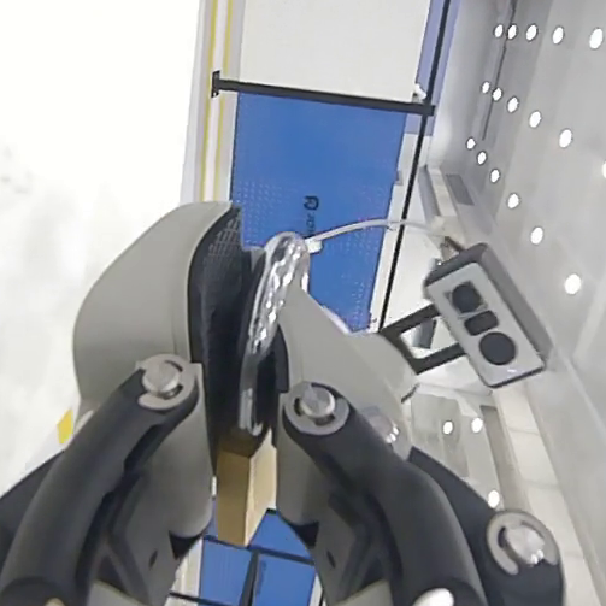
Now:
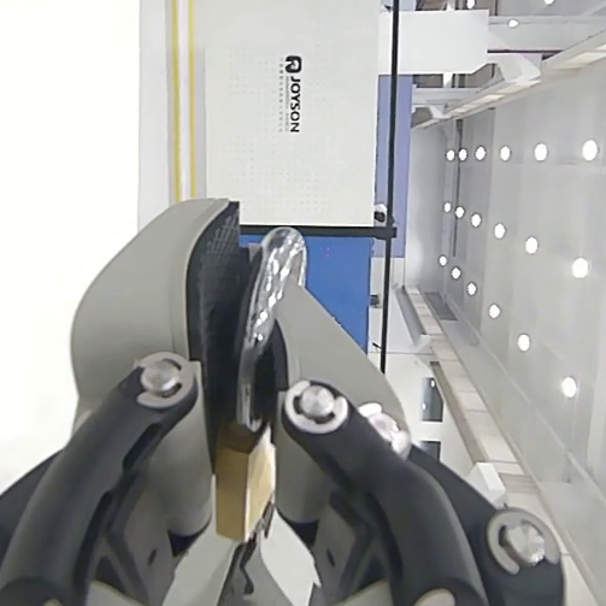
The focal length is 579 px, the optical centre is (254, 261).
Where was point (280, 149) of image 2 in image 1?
[324, 8]
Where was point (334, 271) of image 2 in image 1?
[364, 145]
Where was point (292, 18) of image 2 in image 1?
out of view
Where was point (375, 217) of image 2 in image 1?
[414, 93]
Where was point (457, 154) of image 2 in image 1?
[506, 31]
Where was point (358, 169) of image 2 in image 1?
[404, 37]
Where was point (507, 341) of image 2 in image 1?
[520, 232]
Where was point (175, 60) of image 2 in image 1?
out of view
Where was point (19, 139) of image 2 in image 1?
out of view
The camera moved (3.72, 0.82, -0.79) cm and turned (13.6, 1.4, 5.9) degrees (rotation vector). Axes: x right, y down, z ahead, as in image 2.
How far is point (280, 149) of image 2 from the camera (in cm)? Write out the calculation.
Match in image 1: (324, 8)
Lens distortion: small
With the camera's turn undone = (324, 8) rotated by (-13.6, -1.4, -5.9) degrees = (288, 154)
Shift in x = 288 - 280 = 8 px, too small to triangulate
Estimated depth: about 322.3 cm
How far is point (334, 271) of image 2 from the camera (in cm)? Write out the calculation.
Match in image 1: (364, 145)
Lens distortion: small
With the camera's turn undone = (364, 145) rotated by (-13.6, -1.4, -5.9) degrees = (342, 274)
Shift in x = 342 - 334 = 8 px, too small to triangulate
Estimated depth: about 333.1 cm
